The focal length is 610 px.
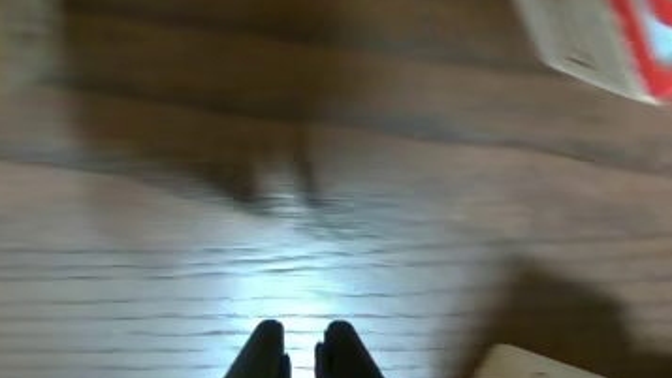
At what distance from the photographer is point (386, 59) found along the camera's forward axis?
0.356 ft

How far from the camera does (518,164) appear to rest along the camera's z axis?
0.393 ft

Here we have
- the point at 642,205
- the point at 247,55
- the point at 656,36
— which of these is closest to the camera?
the point at 656,36

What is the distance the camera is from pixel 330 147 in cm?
11.3

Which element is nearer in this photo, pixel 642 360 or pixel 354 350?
pixel 354 350

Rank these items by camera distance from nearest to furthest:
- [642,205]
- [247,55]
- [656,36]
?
[656,36], [247,55], [642,205]

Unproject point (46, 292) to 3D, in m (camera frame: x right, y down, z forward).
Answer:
(-0.056, 0.020, 0.116)

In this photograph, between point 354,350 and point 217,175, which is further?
point 217,175

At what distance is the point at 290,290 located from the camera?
0.403 ft

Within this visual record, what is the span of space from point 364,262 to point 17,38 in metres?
0.07

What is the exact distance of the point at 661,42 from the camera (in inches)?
3.23

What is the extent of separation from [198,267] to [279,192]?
2.2 cm

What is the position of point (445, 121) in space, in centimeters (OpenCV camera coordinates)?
(2.0, -1.3, 11.4)

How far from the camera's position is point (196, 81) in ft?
0.34

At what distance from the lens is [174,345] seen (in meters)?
0.12

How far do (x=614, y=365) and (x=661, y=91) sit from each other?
78 mm

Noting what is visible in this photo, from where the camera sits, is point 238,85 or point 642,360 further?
point 642,360

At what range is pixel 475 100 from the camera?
11.4 centimetres

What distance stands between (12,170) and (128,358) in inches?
1.75

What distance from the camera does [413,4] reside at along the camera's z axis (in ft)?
0.35

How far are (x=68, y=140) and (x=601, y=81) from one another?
0.292ft

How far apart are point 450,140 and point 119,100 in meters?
0.06

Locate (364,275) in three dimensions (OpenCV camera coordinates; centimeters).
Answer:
(0.5, 1.7, 12.4)
